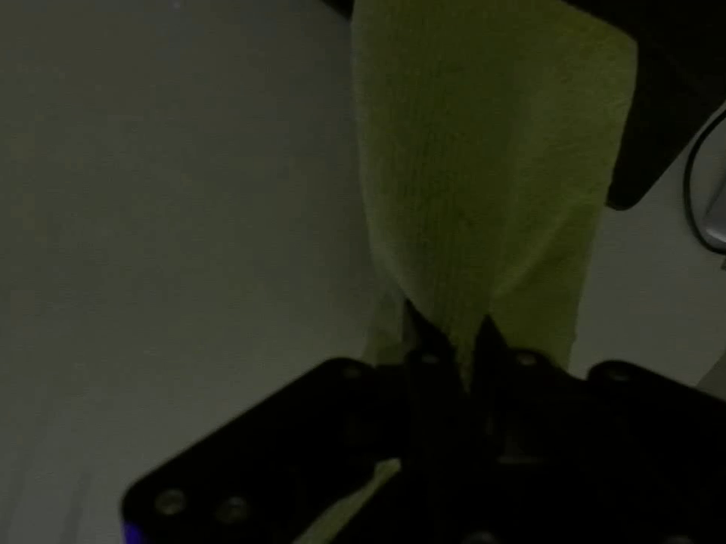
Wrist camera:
(1) the depth at the spot at x=643, y=249 (millimeters)?
Solution: About 317 mm.
(2) Give the depth of the spot at x=175, y=282 relative to the camera. In millimeters, please.
Solution: About 261 mm.
(3) please estimate depth for the spot at x=404, y=112
In millimeters, please.
Solution: About 156 mm.
(4) The spot at x=427, y=315 is how far from the camera (millimeters)?
Solution: About 155 mm.
(5) Out of the spot at x=268, y=132 and the spot at x=414, y=60, which one is the farther away?
Solution: The spot at x=268, y=132.
(6) Estimate the real-world distance between the spot at x=268, y=132 and the spot at x=404, y=112. In millimeters, please.
Solution: About 101 mm.
(7) At what distance from the camera does the spot at x=672, y=281 appear (millimeters)?
Solution: About 332 mm.
(8) I'd like to know the distance between the spot at x=414, y=60 and the spot at x=672, y=281. In millimeters, please.
Solution: About 252 mm.
